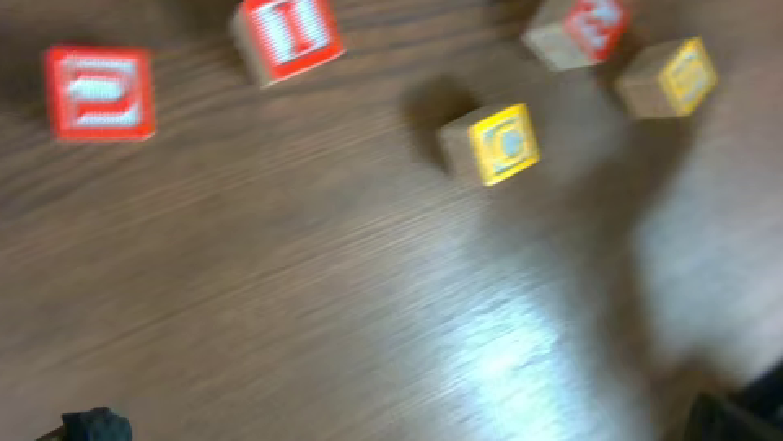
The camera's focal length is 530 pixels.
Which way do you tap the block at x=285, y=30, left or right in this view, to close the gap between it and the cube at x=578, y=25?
right

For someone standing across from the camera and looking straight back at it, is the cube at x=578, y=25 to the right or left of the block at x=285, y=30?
left

